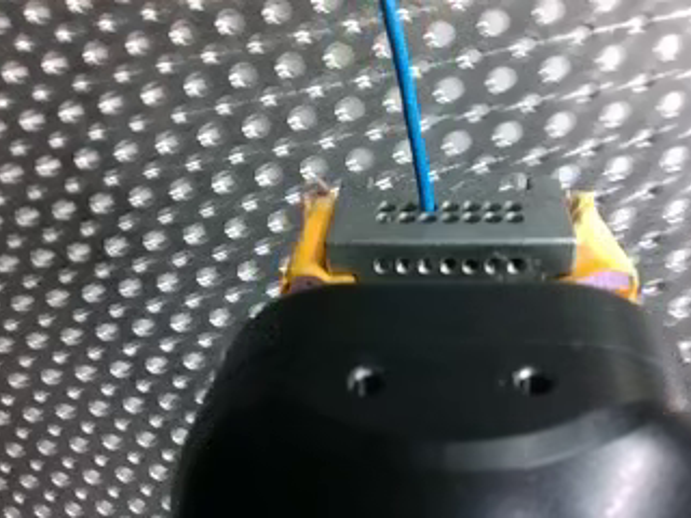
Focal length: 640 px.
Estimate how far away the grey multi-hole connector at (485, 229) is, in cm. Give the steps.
Real size ≈ 4.3 cm
Opposite edges: (331, 229), (573, 229)
Apparent size = 573 - 331 = 242 px
Depth = focal length × real size / apparent size = 640 × 4.3 / 242 = 11.4 cm
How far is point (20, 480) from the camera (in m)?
0.35
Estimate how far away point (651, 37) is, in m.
0.23
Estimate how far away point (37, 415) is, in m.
0.34
